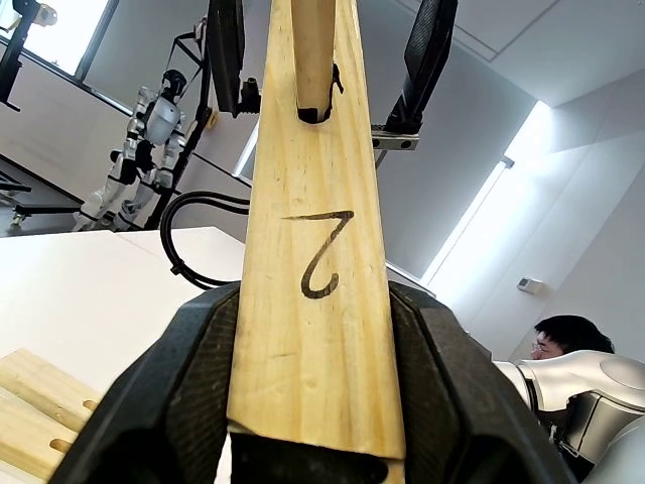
What's the camera depth reading for the spot at (54,399)?
Somewhere near 12 inches.
How far away from the viewer does the leg at (314,303) sit?
3 inches, roughly.
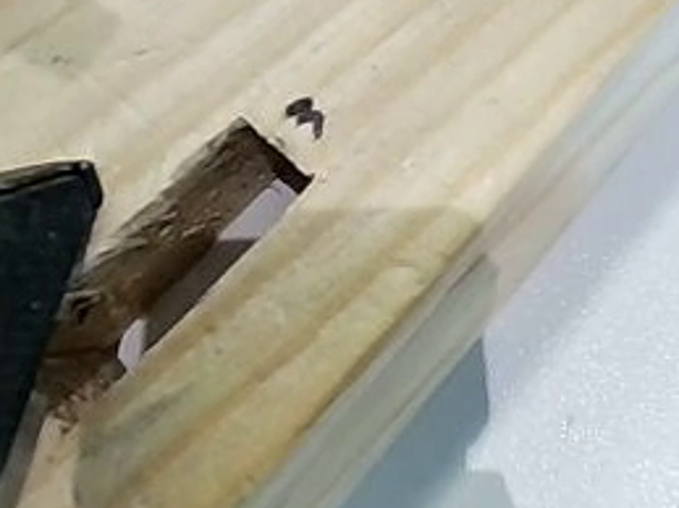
What's the camera depth reading for the spot at (145,407)?
Somewhere near 4 inches.
How far away from the viewer does the spot at (675,485) sit?
4 inches, roughly.
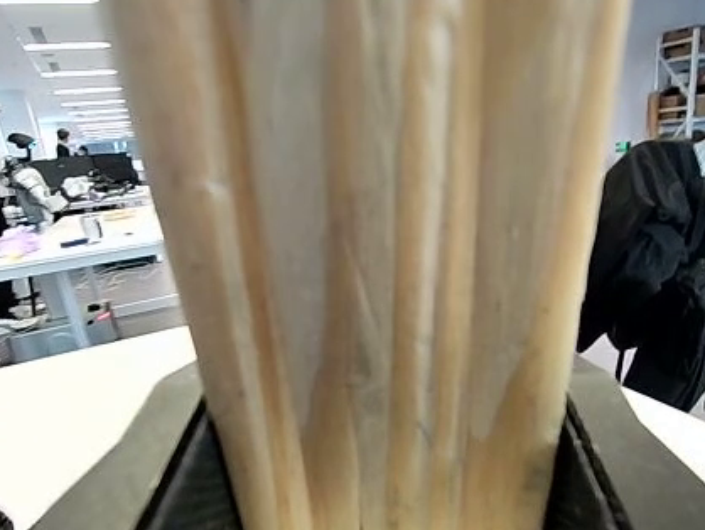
What's the camera depth reading for the spot at (697,340)?
Somewhere near 45 inches.
How far away from the viewer does the spot at (304,476) sit?
3 inches, roughly.
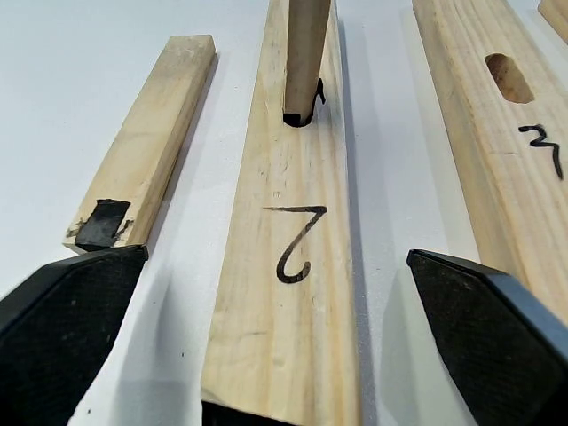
What's the camera depth reading for the spot at (296,282)?
Somewhere near 3 inches.
How far away from the viewer does the spot at (248,262) sit?
4 inches, roughly.
